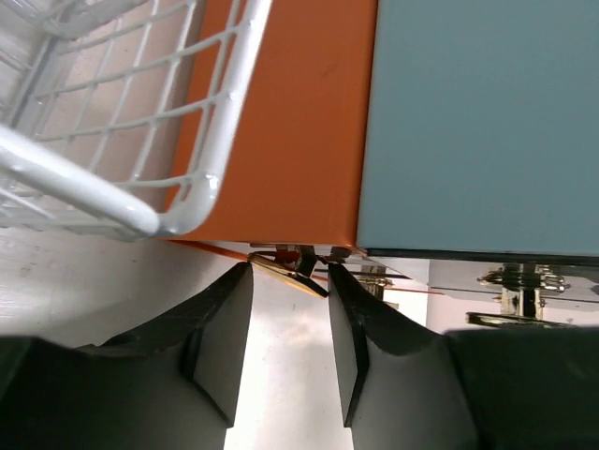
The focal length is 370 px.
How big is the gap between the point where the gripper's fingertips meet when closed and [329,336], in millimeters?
122

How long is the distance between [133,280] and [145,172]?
37mm

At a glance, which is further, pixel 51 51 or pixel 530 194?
pixel 51 51

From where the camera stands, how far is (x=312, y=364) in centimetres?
23.3

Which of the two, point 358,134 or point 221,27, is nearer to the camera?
point 358,134

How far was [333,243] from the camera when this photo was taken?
9.0 cm

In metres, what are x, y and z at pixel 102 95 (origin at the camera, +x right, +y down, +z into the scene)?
(-0.063, -0.042, 0.114)

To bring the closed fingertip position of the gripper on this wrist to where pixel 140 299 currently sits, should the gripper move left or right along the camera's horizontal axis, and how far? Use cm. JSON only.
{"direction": "left", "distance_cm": 5.0}

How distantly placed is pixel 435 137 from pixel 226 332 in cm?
7.4

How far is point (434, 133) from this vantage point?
0.08 metres

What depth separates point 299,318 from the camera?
0.22 m

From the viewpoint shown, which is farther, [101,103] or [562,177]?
[101,103]

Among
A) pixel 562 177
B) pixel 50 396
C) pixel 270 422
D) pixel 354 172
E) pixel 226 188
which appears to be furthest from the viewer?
pixel 270 422

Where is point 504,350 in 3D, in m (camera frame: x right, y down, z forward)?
(0.018, 0.011, 0.033)

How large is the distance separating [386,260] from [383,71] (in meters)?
0.05

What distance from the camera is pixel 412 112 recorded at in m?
0.09

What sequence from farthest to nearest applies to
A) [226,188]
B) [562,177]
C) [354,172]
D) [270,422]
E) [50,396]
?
1. [270,422]
2. [226,188]
3. [354,172]
4. [562,177]
5. [50,396]

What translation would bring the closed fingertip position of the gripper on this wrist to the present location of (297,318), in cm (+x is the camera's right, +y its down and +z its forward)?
(0.3, 3.6, 6.7)

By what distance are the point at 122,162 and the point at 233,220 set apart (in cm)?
4.5

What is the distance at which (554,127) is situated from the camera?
7.1 centimetres

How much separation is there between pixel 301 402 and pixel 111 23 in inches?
8.22

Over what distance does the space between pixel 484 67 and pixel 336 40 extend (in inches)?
1.62

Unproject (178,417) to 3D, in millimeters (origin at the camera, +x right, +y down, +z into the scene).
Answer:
(-23, 35, 67)

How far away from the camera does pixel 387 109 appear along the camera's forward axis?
92mm

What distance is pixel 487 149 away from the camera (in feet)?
0.25

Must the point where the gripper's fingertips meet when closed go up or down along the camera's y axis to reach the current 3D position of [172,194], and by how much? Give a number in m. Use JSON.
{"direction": "up", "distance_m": 0.028}

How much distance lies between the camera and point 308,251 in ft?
0.39
